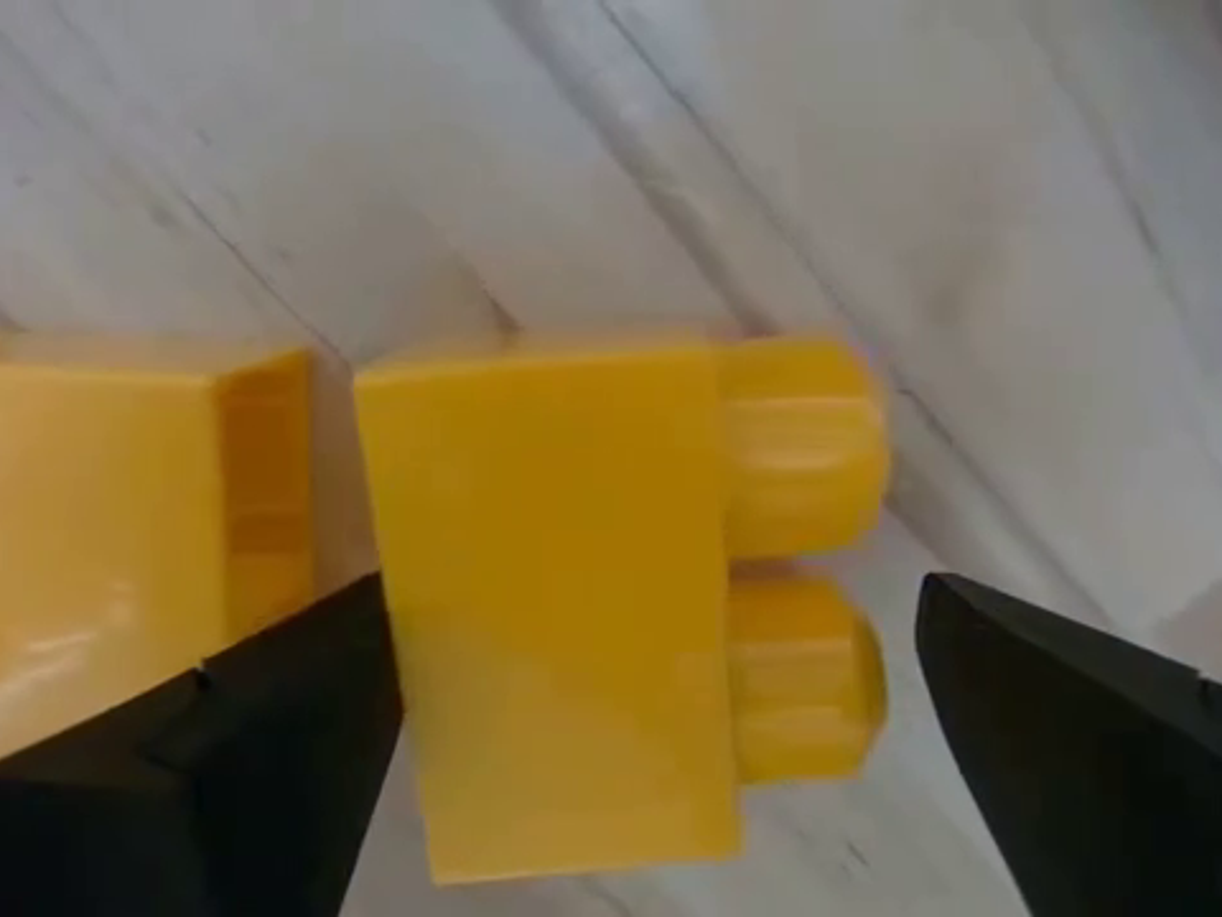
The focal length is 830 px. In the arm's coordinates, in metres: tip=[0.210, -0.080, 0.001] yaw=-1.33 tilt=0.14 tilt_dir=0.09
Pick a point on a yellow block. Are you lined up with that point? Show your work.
Yellow block: pixel (80, 482)
Where the gripper would land: (673, 602)
Gap right in the picture: about -0.065 m
Gap up in the picture: about 0.021 m
Picture right, in the arm's axes = (cos(yaw), sin(yaw)) = (cos(-1.33), sin(-1.33)) = (0.238, -0.971)
Picture up, in the arm's axes = (-sin(yaw), cos(yaw)) = (0.971, 0.238)
Move = gap right * picture right + gap up * picture up = -0.065 * (0.238, -0.971) + 0.021 * (0.971, 0.238) = (0.005, 0.068) m
New position = tip + move = (0.210, -0.080) + (0.005, 0.068) = (0.215, -0.012) m
Distance to move = sqrt(0.005^2 + 0.068^2) = 0.068 m
Lined up (within 0.02 m)? 0.068 >= 0.02, so no
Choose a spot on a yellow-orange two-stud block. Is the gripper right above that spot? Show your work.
Yellow-orange two-stud block: pixel (630, 678)
Where the gripper would land: (673, 602)
Gap right in the picture: about -0.007 m
Gap up in the picture: about -0.002 m
Picture right, in the arm's axes = (cos(yaw), sin(yaw)) = (cos(-1.33), sin(-1.33)) = (0.238, -0.971)
Picture up, in the arm's axes = (-sin(yaw), cos(yaw)) = (0.971, 0.238)
Move = gap right * picture right + gap up * picture up = -0.007 * (0.238, -0.971) + (-0.002) * (0.971, 0.238) = (-0.004, 0.006) m
New position = tip + move = (0.210, -0.080) + (-0.004, 0.006) = (0.206, -0.074) m
Distance to move = sqrt((-0.004)^2 + 0.006^2) = 0.007 m
Lined up (within 0.02 m)? 0.007 < 0.02, so yes
